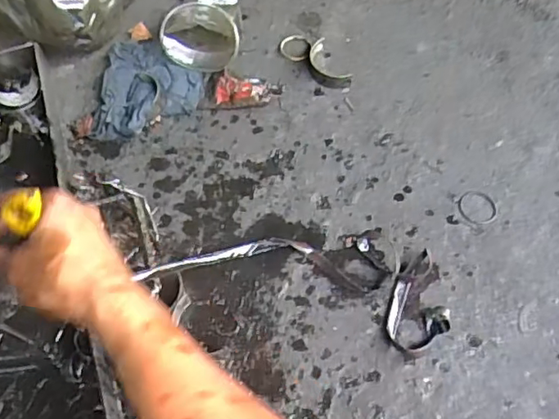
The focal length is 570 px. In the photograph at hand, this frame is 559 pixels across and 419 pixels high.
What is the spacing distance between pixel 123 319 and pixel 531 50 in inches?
26.04

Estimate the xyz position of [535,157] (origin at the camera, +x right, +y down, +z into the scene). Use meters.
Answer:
(0.299, -0.061, 0.680)

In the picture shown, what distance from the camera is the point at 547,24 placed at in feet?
2.582

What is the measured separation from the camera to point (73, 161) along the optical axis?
2.249 feet

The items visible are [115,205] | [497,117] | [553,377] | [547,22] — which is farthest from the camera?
[547,22]

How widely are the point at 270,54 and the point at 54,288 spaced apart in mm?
508

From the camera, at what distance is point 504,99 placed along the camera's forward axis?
723mm

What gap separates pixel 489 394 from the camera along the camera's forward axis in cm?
54.3

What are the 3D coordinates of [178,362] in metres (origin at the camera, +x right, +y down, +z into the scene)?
(-0.056, 0.084, 0.316)

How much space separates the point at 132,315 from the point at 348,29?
1.928 feet

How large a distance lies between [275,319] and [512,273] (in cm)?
25.1

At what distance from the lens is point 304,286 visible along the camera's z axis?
59.8 cm

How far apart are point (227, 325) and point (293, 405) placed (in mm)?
102

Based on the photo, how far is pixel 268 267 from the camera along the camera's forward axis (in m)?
0.610

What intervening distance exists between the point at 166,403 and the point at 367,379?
290 mm

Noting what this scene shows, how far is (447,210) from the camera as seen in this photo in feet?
2.102

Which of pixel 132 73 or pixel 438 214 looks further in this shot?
pixel 132 73

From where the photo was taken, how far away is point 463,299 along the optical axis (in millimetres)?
589

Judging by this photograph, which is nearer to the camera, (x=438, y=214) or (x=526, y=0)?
(x=438, y=214)

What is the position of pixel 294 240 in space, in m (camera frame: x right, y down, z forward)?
(0.016, 0.033, 0.624)

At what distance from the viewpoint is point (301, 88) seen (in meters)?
0.737

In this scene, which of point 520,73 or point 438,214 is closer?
point 438,214

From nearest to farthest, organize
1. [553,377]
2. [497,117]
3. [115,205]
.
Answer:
[553,377] → [115,205] → [497,117]
